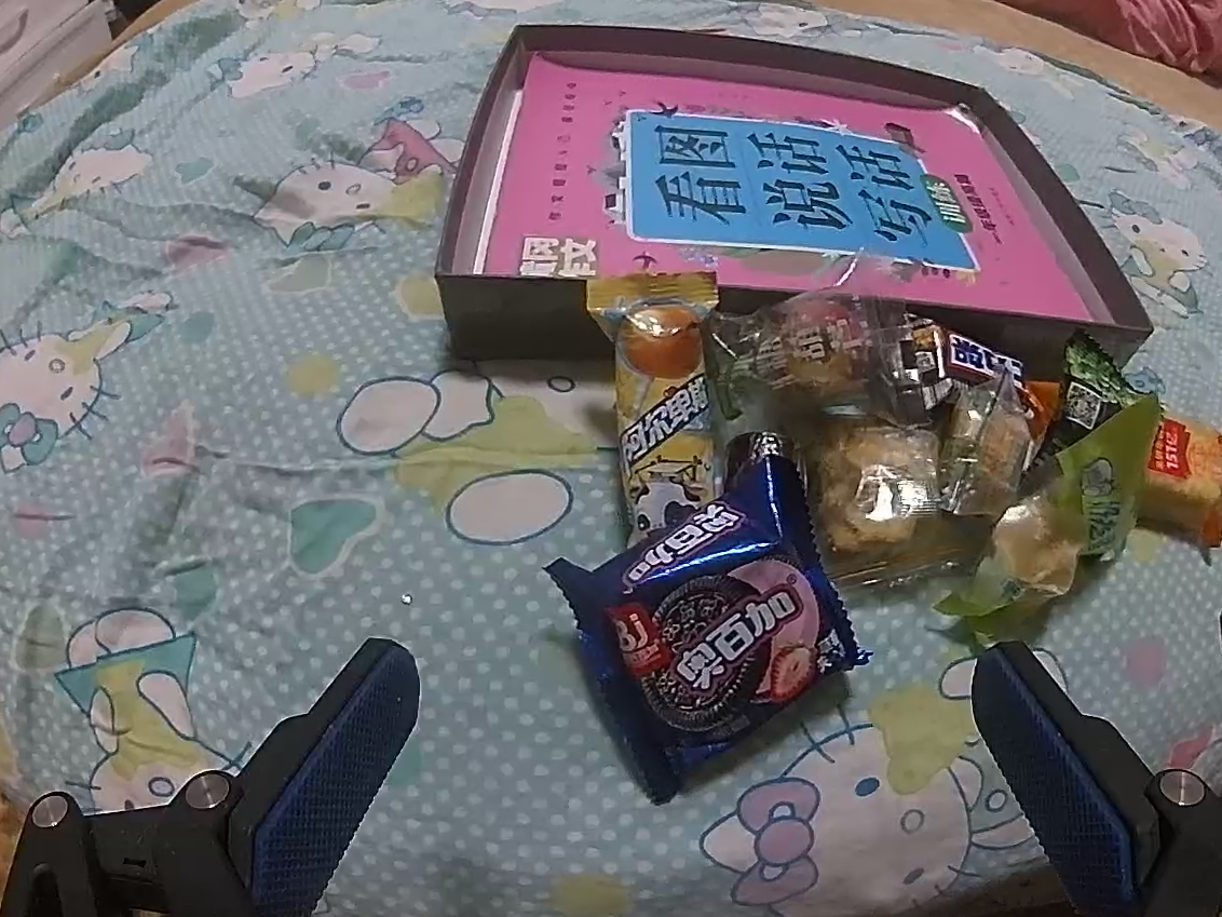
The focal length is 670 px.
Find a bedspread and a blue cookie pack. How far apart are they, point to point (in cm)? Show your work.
Bedspread: at (136, 512), depth ~ 16.8 cm
Blue cookie pack: at (713, 623), depth ~ 16.2 cm
Gap across the image ~ 19.9 cm
Depth gap = 16.8 - 16.2 = 0.6 cm
Distance = sqrt(gap across the image**2 + depth gap**2) = sqrt(19.9**2 + 0.6**2) = 19.9 cm
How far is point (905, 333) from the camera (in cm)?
20.9
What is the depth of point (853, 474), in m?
0.200
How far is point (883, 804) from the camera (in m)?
0.174
